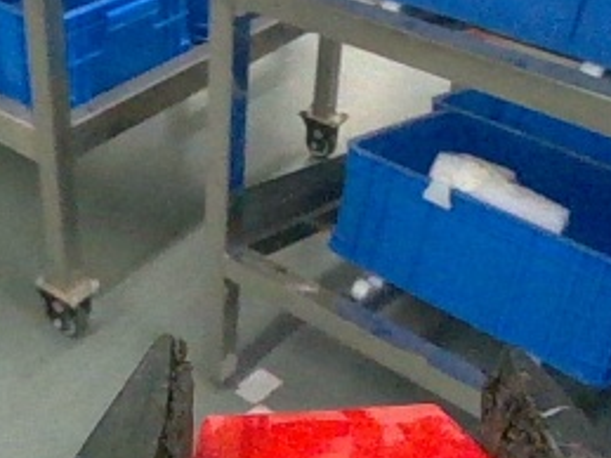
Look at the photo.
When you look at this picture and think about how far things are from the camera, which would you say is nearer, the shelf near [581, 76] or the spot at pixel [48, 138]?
shelf near [581, 76]

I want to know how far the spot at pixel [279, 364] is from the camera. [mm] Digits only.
1580

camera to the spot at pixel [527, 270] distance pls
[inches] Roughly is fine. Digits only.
47

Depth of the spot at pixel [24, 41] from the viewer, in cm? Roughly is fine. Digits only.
139

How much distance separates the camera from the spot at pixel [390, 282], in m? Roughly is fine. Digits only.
1.35

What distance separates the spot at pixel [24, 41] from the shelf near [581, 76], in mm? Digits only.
837

